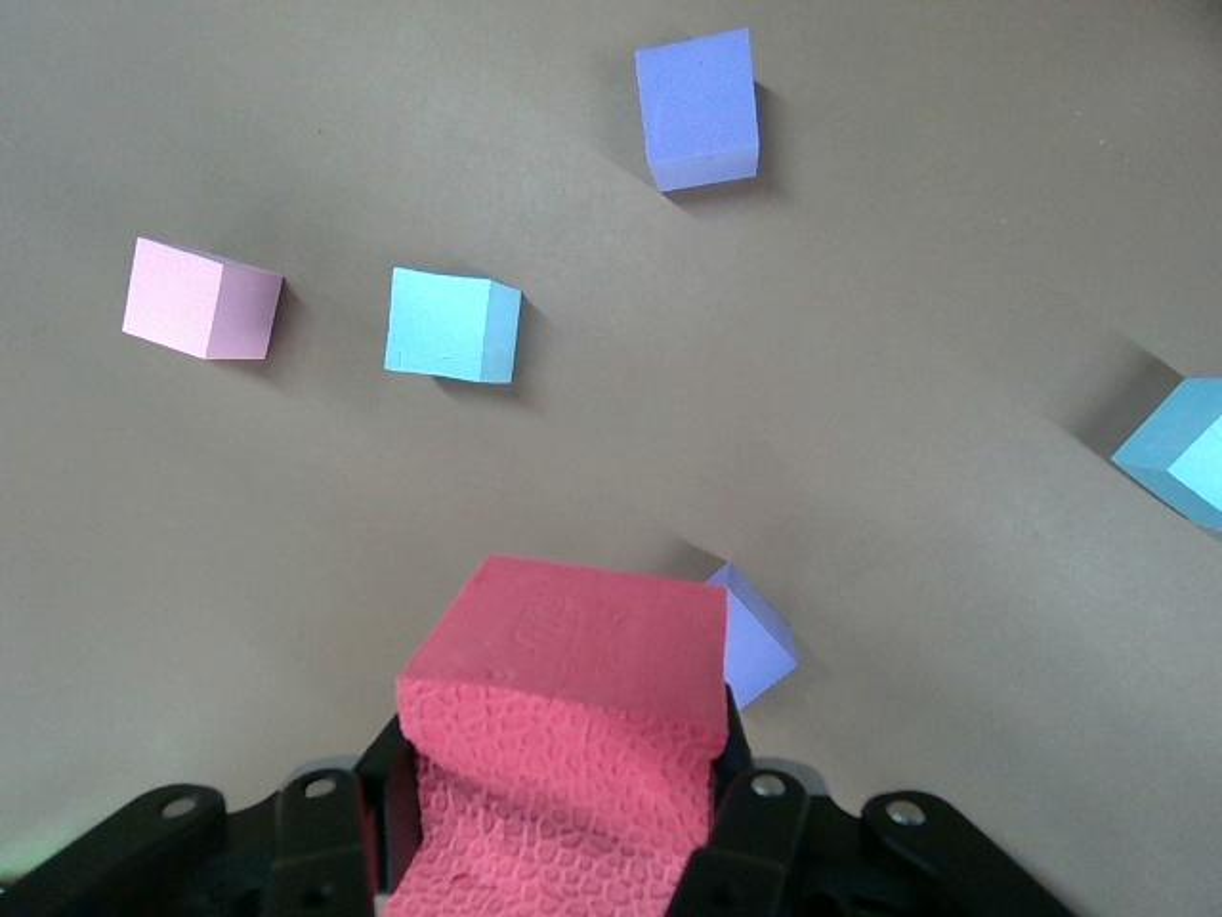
The real-world width of the blue block seen at x=697, y=85 is close to 5.9 cm.
The vector from the pink block seen at x=197, y=304 to the blue block seen at x=697, y=85 has a length of 32.1 cm.
